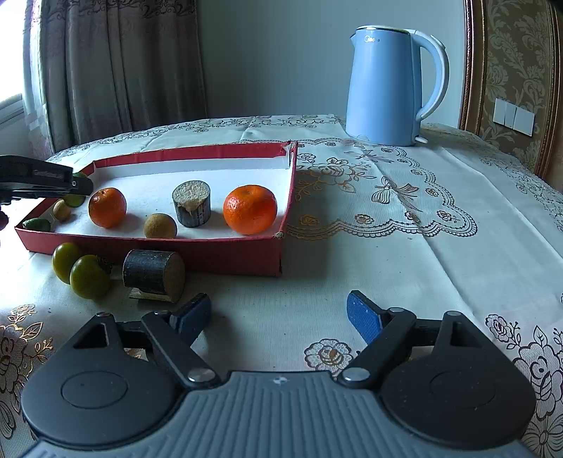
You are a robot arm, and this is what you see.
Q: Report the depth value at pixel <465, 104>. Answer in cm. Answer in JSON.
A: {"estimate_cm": 64.7}
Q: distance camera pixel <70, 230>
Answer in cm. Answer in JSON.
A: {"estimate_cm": 23.6}
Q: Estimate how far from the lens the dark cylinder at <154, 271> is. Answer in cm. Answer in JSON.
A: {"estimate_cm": 14.8}
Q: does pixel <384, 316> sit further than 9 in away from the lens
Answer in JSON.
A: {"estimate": false}
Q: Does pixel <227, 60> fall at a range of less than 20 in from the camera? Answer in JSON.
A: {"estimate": false}
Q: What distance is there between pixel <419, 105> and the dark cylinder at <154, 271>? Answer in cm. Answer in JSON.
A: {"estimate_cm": 49.4}
